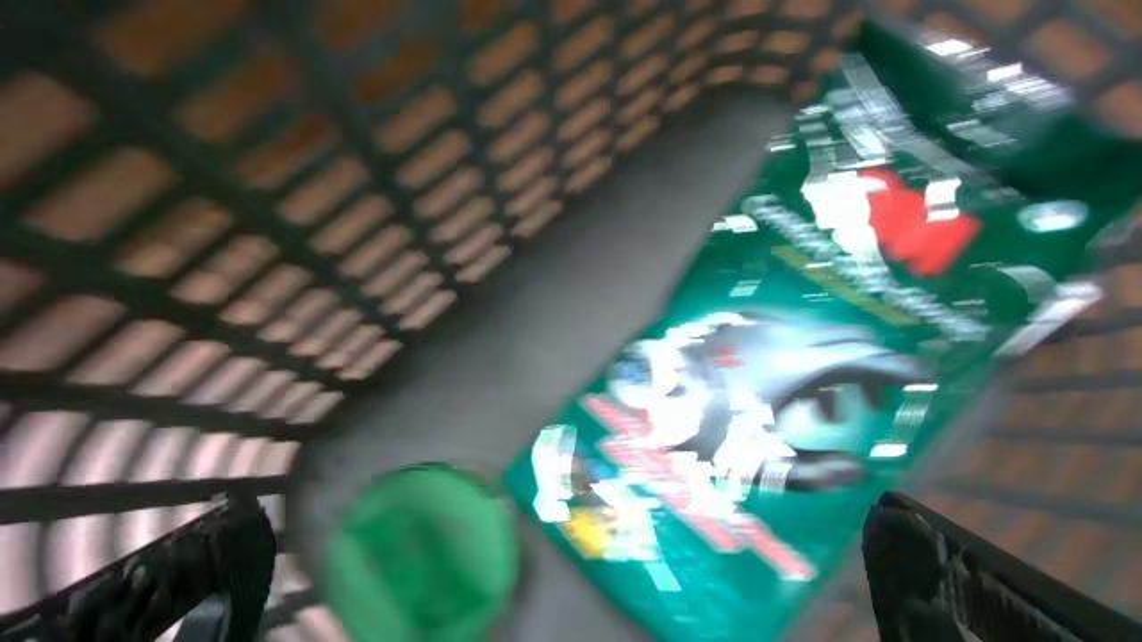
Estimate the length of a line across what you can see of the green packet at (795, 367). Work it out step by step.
Real span ≈ 25.5 cm
Edge pixels: (608, 596), (973, 150)
Span in the image = √((973 - 608)² + (596 - 150)²) = 576 px
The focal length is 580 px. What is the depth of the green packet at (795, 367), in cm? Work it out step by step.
Depth = focal length × real span / span in the image = 580 × 25.5 / 576 = 25.7 cm
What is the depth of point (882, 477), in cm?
24.0
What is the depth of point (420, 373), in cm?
29.7
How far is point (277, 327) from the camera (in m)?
0.205
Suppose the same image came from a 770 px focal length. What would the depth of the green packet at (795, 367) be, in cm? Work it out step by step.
Depth = focal length × real span / span in the image = 770 × 25.5 / 576 = 34.1 cm
